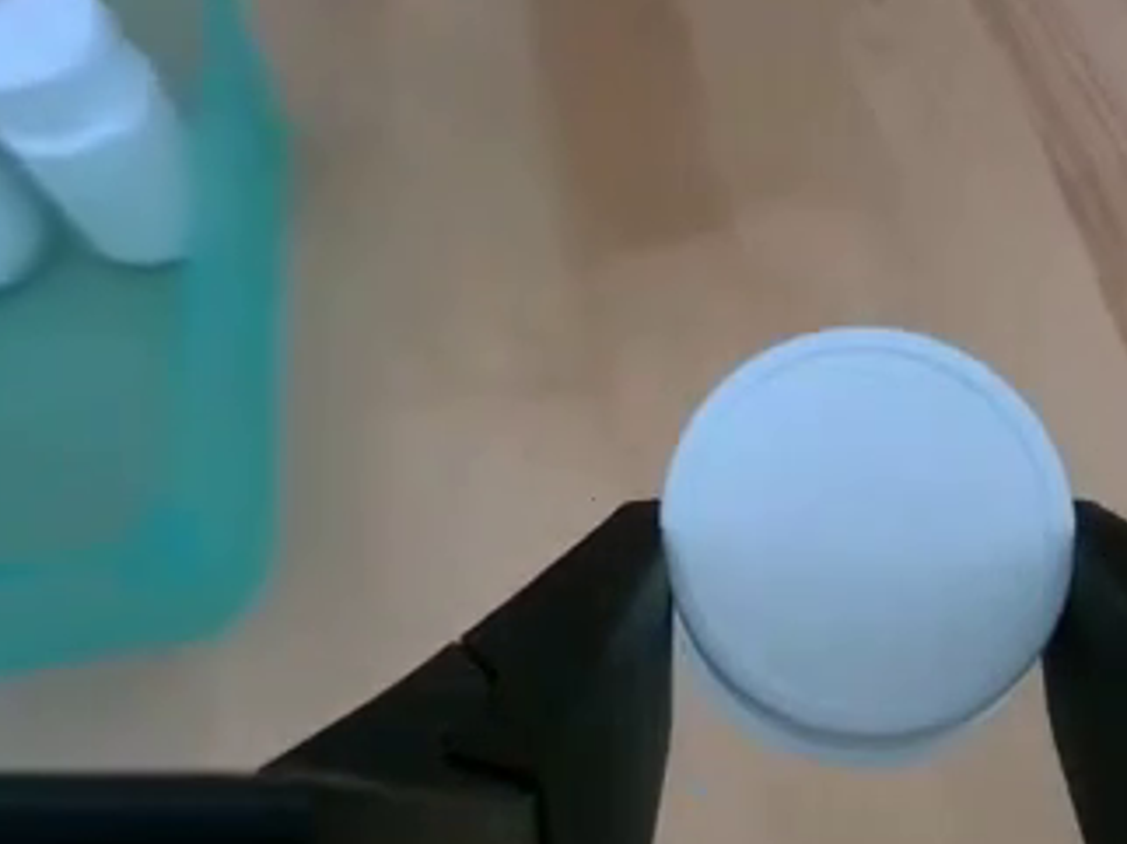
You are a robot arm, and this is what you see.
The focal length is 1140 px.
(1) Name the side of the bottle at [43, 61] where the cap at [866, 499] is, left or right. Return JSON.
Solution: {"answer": "right"}
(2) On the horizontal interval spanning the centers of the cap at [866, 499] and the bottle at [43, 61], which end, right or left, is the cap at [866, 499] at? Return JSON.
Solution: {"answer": "right"}
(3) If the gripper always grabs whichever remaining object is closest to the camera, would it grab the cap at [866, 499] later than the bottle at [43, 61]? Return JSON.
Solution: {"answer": "no"}
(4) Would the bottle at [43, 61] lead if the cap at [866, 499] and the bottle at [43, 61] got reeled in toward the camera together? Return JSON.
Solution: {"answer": "no"}
